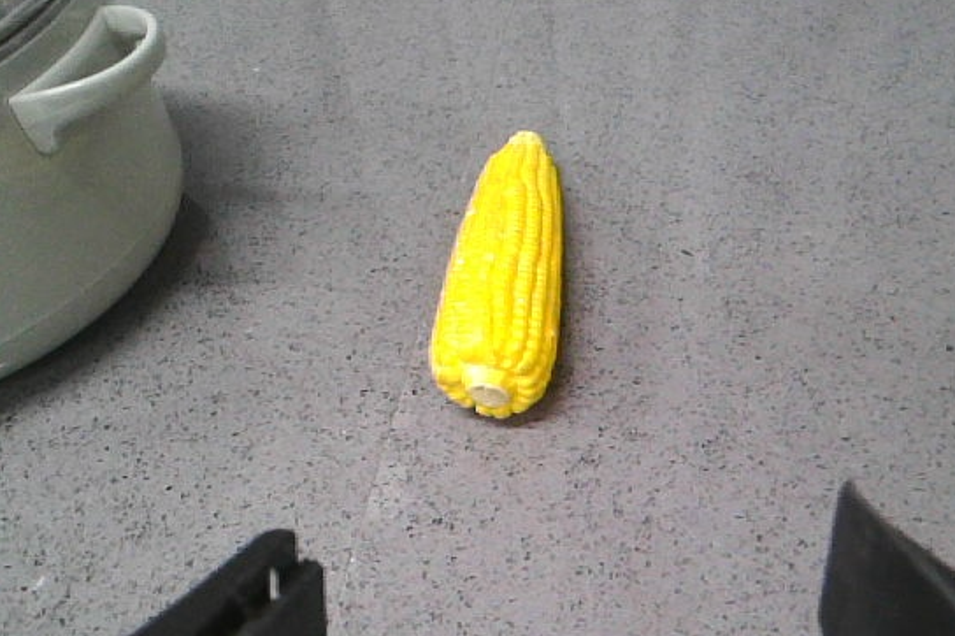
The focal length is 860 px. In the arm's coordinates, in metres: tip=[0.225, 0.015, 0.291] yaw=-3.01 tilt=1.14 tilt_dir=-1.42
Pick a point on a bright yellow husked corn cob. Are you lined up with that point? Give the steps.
Bright yellow husked corn cob: at (492, 352)
Where the gripper would land if lowered straight down: below the picture
Error right in the picture ≈ -0.035 m
Error up in the picture ≈ 0.176 m
Picture right, in the arm's axes = (cos(yaw), sin(yaw)) = (cos(-3.01), sin(-3.01)) = (-0.991, -0.131)
Picture up, in the arm's axes = (-sin(yaw), cos(yaw)) = (0.131, -0.991)
Move = error right × picture right + error up × picture up = -0.035 × (-0.991, -0.131) + 0.176 × (0.131, -0.991) = (0.058, -0.170) m
Goal = tip + move = (0.225, 0.015) + (0.058, -0.170) = (0.283, -0.155) m
Distance to move = √(0.058² + (-0.170)²) = 0.180 m
Lined up (within 0.02 m)? 0.180 ≥ 0.02, so no
